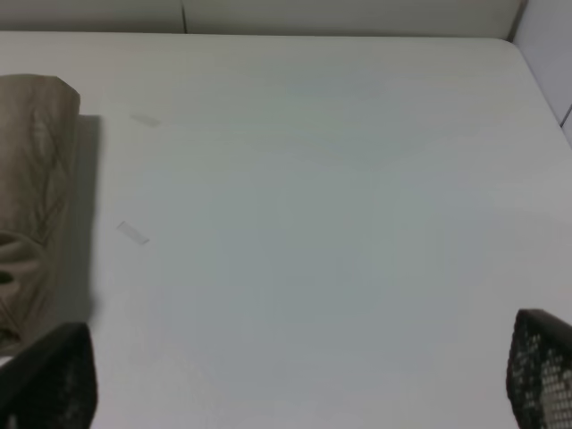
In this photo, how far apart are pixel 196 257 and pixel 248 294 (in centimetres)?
5.8

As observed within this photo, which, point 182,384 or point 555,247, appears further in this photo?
point 555,247

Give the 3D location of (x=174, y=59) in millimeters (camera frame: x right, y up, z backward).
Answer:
(-136, 187, -658)

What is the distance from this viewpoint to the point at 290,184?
52.9cm

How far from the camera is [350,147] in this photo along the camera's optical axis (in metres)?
0.57

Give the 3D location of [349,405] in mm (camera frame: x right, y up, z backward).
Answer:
(43, -135, -388)

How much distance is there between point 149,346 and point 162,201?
14.7 centimetres

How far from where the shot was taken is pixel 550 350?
0.10 m

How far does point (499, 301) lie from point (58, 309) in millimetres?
352

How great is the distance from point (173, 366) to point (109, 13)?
50.4cm

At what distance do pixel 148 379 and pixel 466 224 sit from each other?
12.15 inches

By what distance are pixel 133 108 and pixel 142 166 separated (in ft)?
0.30

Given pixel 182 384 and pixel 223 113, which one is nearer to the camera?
pixel 182 384

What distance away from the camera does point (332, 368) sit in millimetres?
405

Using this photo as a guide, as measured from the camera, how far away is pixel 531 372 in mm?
109

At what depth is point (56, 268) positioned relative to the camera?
432 millimetres

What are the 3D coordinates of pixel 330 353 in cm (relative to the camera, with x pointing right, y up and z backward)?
(3.2, -10.5, -41.3)

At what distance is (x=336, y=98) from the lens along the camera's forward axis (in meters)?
0.62

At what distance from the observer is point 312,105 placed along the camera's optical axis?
0.61 meters

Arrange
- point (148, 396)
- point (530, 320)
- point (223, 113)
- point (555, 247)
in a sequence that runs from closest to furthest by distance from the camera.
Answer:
point (530, 320) < point (148, 396) < point (555, 247) < point (223, 113)

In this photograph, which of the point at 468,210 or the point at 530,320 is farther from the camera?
the point at 468,210

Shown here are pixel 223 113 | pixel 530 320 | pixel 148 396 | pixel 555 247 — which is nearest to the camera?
pixel 530 320

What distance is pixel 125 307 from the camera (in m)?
0.43
